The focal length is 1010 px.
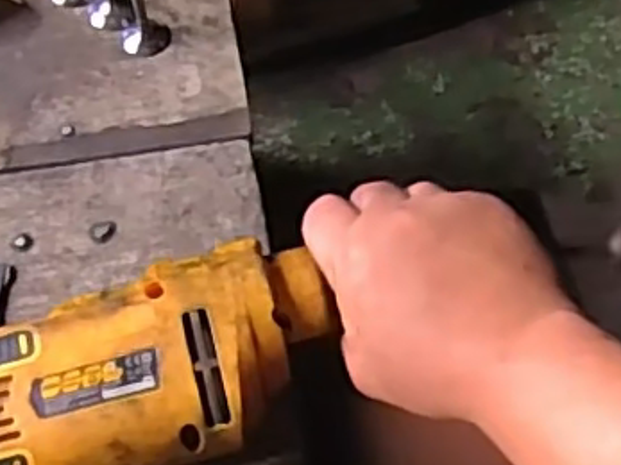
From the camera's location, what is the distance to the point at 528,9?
3.222 ft

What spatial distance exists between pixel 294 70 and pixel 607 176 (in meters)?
0.296

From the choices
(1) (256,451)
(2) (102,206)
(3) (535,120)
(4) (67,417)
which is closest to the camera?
(4) (67,417)

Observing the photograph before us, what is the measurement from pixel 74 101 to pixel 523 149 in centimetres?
47.2

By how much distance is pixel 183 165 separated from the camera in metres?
0.540

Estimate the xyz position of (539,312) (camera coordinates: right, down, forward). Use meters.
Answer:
(0.091, 0.031, 0.412)

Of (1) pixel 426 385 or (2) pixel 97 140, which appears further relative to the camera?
(2) pixel 97 140

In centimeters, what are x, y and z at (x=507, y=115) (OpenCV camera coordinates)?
(17.7, -10.7, 92.5)

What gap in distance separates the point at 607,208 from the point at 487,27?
0.214 metres

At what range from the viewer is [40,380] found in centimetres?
41.8

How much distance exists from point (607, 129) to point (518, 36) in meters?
0.123

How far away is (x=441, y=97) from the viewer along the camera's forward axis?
93.1cm

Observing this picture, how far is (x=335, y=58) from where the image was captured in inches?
37.78

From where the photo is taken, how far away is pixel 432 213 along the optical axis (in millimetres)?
428

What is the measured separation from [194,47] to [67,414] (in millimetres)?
249

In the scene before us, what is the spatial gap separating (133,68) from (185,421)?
23.4cm

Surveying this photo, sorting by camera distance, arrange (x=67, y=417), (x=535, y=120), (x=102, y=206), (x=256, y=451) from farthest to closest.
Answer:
1. (x=535, y=120)
2. (x=102, y=206)
3. (x=256, y=451)
4. (x=67, y=417)

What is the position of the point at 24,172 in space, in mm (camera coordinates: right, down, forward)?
(-155, -32, 536)

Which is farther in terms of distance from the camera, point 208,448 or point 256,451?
point 256,451

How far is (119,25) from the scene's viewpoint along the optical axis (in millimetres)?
582

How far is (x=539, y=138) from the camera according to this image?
3.001 ft

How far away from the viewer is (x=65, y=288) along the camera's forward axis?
505 millimetres

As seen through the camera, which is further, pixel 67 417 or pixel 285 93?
pixel 285 93
